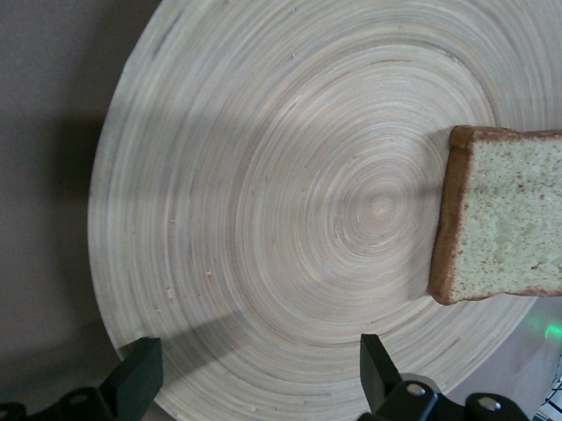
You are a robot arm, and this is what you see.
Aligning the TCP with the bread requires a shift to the right.
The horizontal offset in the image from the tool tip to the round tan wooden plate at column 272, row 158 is 0.5 centimeters to the right.
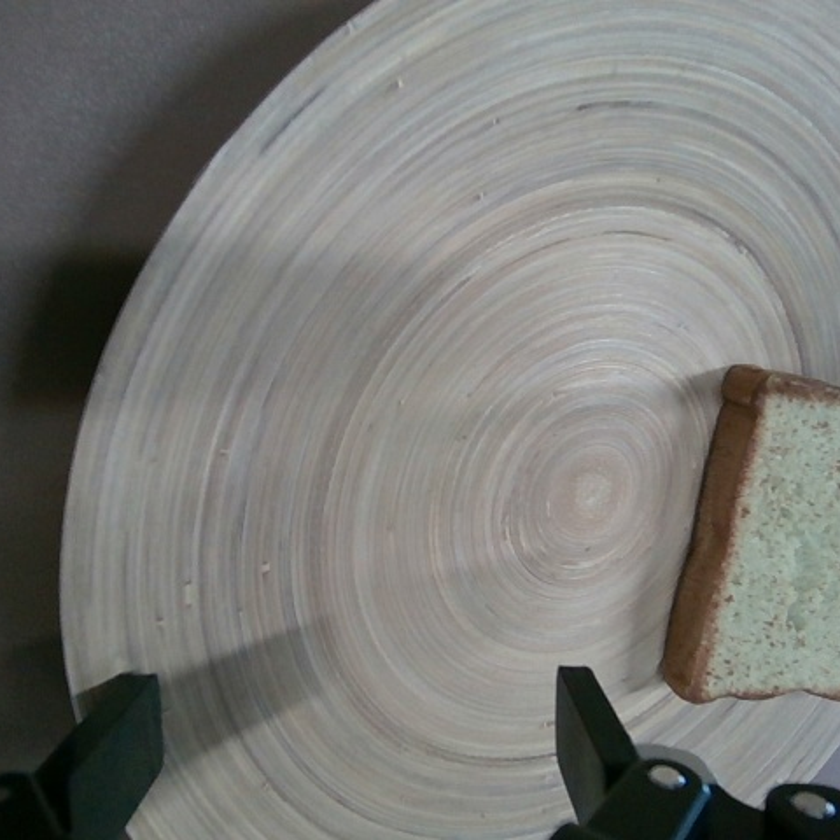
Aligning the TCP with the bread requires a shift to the right.
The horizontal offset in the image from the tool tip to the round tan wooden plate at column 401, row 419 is 1.0 centimeters to the right.
